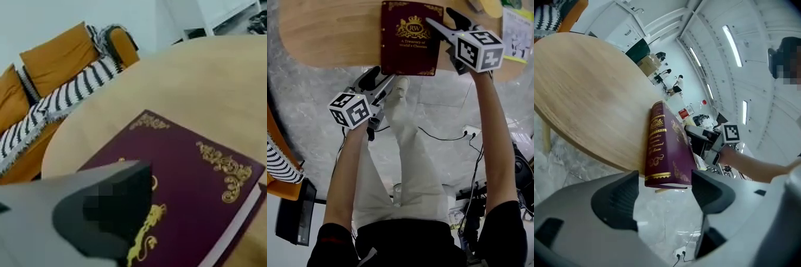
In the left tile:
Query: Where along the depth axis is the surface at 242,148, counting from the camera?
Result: 15.4 centimeters.
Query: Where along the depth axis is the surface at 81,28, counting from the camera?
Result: 129.3 centimeters.
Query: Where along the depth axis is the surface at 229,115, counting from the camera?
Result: 18.9 centimeters.
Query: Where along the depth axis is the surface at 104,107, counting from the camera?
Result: 41.7 centimeters.
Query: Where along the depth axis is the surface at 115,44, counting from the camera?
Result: 95.9 centimeters.
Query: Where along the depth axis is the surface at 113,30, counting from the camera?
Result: 94.5 centimeters.
